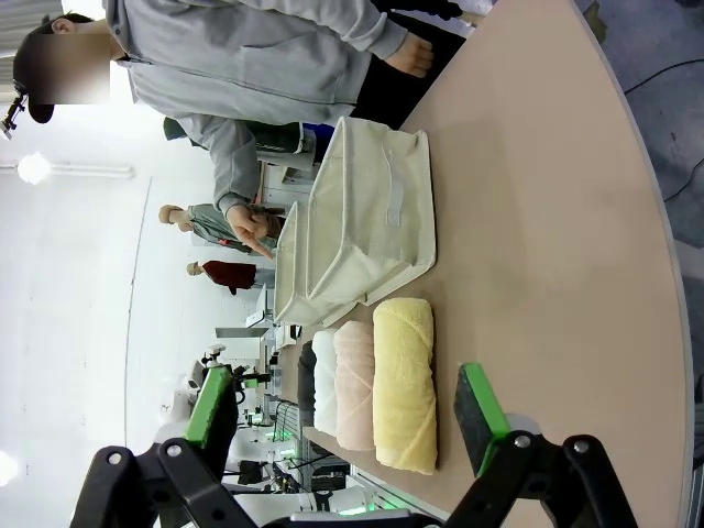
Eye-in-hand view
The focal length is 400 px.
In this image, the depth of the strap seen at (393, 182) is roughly 52.5 cm.
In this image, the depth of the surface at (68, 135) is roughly 411.6 cm.
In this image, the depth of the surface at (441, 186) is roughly 52.9 cm.
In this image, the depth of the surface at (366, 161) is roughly 52.5 cm.
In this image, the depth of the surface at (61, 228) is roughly 472.5 cm.
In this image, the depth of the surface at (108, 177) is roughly 519.5 cm.
